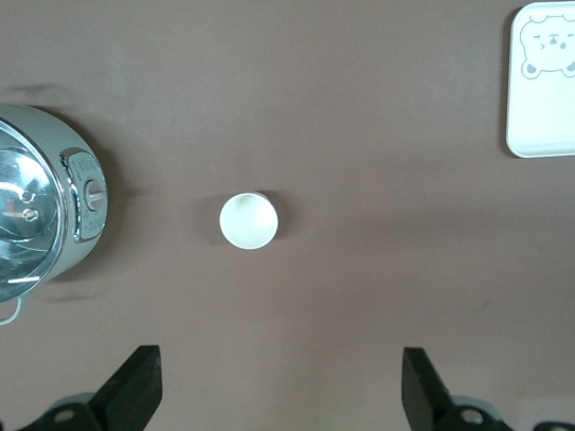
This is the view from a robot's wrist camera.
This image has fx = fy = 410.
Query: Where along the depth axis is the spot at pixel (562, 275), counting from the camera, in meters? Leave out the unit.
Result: 0.663
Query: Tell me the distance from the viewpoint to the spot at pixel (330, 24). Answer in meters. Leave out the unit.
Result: 0.580
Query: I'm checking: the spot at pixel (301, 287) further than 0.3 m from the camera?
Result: yes
